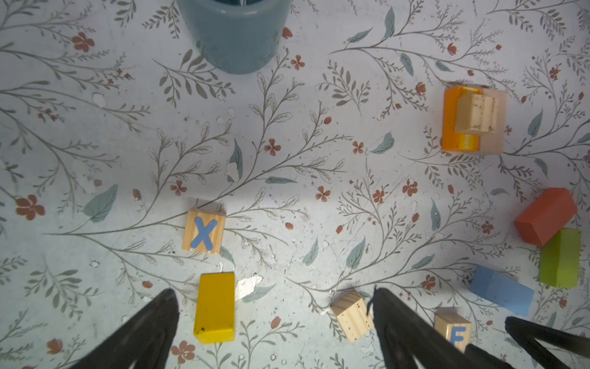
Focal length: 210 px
Which way should the gripper move sideways to get away from the natural wood cube at column 203, row 231, left or right?
right
Getting the natural wood cube at column 203, row 231 to the plain wooden cube at column 349, row 310 means moving it which way on screen, right or left?
right
Imagine the robot picked up the plain wooden cube at column 349, row 310 and placed it at the teal cup. Would it have moved the object closer to the camera or farther from the camera?
closer
in the frame, does the plain wooden cube at column 349, row 310 sit left or right of the yellow block at column 216, row 313?
right
The teal cup right of hand? Answer yes or no.
No
